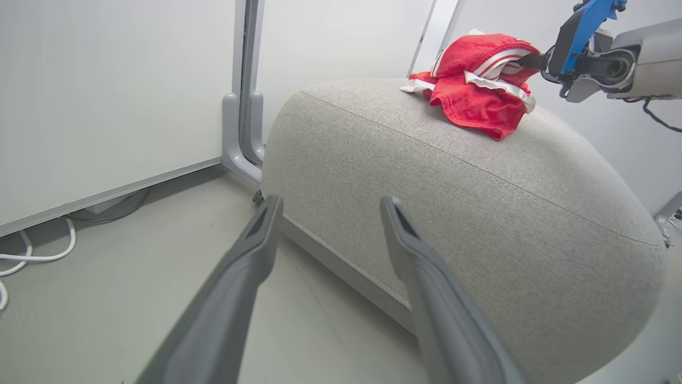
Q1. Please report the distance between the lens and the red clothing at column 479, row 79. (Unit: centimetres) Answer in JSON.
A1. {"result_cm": 34.2}

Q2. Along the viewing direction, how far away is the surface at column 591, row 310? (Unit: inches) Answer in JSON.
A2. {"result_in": 9.7}

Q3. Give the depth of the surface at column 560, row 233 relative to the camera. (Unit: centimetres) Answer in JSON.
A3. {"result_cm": 25.4}

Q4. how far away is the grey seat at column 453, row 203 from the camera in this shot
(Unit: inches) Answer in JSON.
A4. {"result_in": 11.7}

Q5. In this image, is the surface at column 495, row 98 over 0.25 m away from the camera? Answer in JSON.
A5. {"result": true}

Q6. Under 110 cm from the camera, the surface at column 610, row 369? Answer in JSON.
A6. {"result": true}

